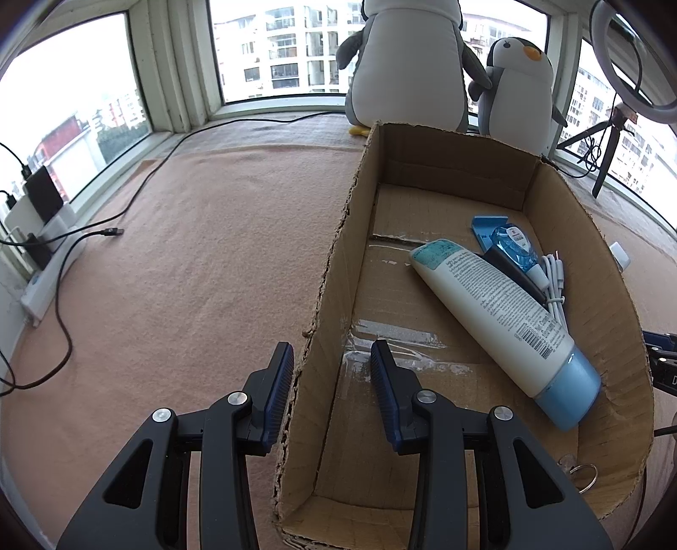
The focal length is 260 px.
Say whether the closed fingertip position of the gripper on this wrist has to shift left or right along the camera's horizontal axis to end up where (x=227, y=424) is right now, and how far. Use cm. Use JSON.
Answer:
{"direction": "left", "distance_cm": 3.0}

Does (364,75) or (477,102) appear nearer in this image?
(364,75)

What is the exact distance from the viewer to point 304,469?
0.072m

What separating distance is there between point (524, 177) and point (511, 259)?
0.110m

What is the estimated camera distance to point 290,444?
58mm

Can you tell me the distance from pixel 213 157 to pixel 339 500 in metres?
0.376

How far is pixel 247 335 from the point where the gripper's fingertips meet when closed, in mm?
52

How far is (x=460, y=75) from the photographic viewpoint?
236 millimetres

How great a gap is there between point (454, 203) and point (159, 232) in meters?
0.275

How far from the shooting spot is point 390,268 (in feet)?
0.545

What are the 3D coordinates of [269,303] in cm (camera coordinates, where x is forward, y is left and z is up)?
(15.6, 3.9, -1.4)

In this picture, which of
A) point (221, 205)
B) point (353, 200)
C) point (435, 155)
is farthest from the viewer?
point (221, 205)

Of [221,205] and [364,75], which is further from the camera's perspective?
[364,75]

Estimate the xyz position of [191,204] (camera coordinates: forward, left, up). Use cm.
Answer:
(22.9, 14.4, 7.8)

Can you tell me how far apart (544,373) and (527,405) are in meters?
0.029

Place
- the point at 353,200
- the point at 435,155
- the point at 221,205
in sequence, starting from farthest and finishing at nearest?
the point at 221,205 → the point at 435,155 → the point at 353,200

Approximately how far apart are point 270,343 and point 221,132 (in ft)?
1.330

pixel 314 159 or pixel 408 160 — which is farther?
pixel 314 159

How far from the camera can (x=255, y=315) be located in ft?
0.496

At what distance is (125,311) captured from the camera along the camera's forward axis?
15.3cm

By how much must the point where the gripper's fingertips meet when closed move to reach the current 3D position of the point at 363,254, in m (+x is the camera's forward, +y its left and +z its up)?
(0.037, -0.019, 0.052)

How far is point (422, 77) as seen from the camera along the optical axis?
24.0 centimetres

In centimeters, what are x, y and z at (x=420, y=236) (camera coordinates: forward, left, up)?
(18.1, -6.3, 3.2)

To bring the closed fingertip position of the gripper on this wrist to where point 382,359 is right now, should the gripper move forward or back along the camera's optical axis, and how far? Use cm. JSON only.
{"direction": "back", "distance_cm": 2.7}

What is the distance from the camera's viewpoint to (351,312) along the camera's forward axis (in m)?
0.144

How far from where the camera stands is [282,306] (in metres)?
0.155

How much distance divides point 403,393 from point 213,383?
10.2cm
